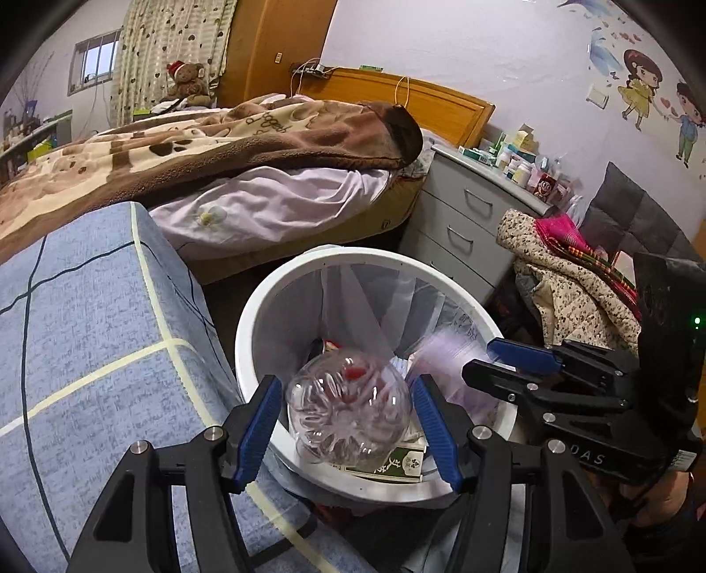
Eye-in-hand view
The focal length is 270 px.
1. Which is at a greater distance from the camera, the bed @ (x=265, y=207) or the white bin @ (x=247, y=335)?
The bed
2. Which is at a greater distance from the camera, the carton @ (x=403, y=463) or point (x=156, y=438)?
The carton @ (x=403, y=463)
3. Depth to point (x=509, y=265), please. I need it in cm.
68.8 cm
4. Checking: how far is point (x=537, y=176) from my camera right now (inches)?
23.7 in
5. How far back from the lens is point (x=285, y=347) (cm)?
25.2 cm
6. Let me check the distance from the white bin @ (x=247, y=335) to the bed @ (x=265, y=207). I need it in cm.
42.0 cm
